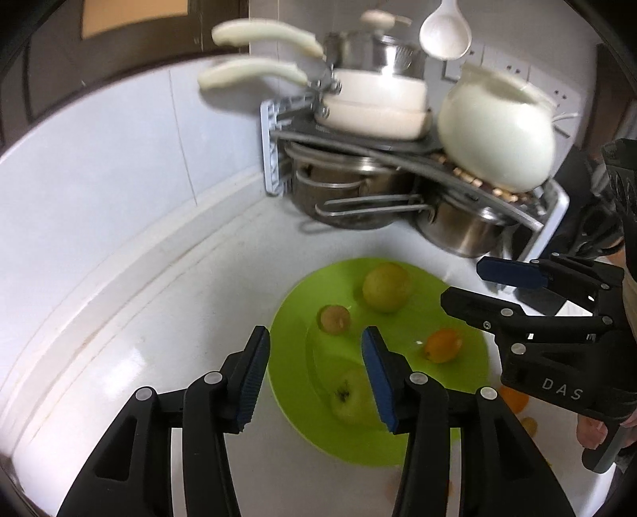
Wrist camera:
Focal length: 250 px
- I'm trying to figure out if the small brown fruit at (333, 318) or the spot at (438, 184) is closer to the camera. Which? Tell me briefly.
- It looks like the small brown fruit at (333, 318) is nearer.
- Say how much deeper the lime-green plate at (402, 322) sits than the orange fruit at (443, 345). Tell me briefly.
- I'd say 4.8 cm.
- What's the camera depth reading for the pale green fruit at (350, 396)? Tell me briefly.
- Looks like 15.4 cm.
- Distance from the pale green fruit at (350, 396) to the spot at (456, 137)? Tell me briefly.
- roughly 26.2 cm
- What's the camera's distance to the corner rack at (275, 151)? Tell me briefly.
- The corner rack at (275, 151) sits about 33.5 cm away.
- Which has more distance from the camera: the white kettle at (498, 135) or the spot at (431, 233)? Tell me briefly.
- The spot at (431, 233) is more distant.
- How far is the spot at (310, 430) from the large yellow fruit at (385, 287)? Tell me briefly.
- I'd say 14.3 cm.
